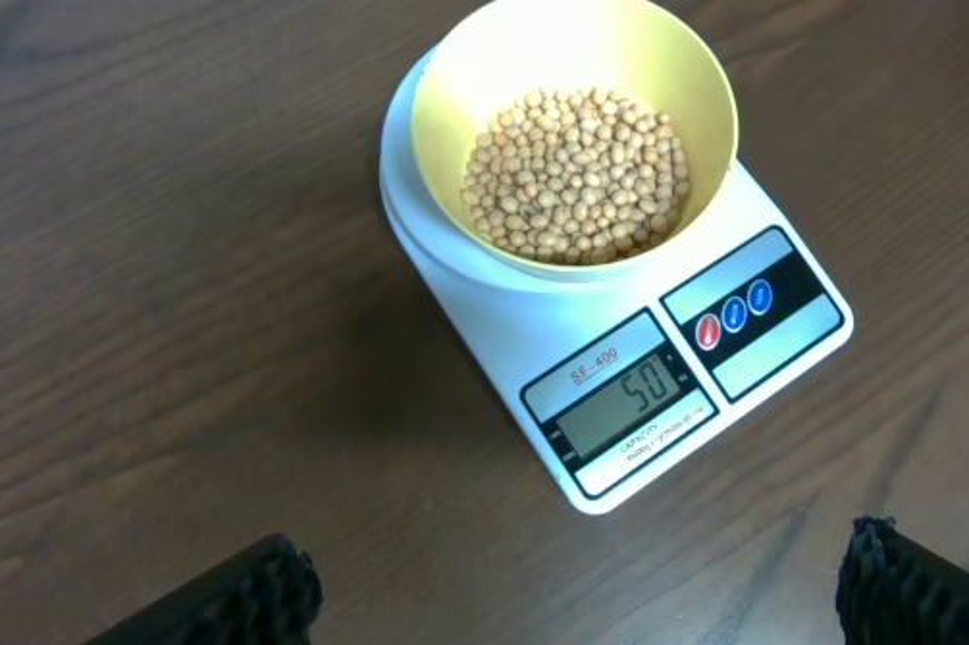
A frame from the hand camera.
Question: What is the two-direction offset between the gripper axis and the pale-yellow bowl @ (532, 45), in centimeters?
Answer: Move the gripper 1.9 cm to the left and 7.1 cm up.

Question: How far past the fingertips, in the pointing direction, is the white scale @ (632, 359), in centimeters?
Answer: About 16.9 cm along the axis.

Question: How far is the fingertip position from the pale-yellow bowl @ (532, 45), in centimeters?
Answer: Close to 23.0 cm.

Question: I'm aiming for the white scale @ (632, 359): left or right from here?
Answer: For the white scale @ (632, 359), it's right.

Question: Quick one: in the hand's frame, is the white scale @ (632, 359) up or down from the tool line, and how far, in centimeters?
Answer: The up/down offset of the white scale @ (632, 359) from the tool axis, in the end effector's frame, is 5.1 cm down.

